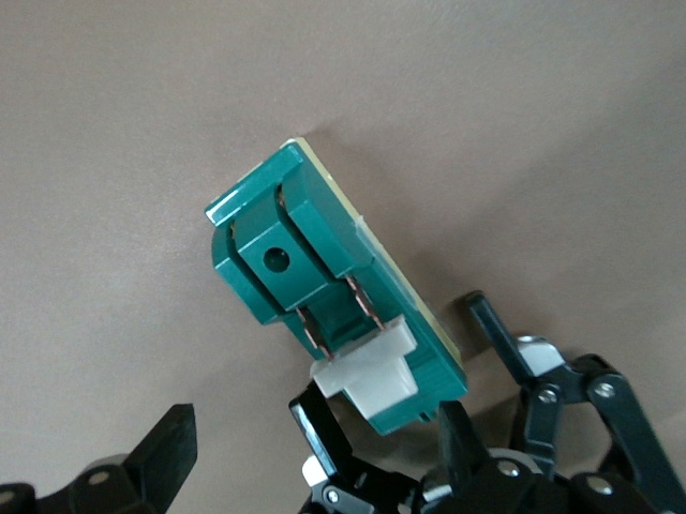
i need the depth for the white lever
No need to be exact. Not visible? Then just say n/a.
15 centimeters
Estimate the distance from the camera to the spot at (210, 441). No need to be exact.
22 centimeters
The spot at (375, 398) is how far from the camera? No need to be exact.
15 centimeters
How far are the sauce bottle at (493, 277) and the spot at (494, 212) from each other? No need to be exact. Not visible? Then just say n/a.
n/a
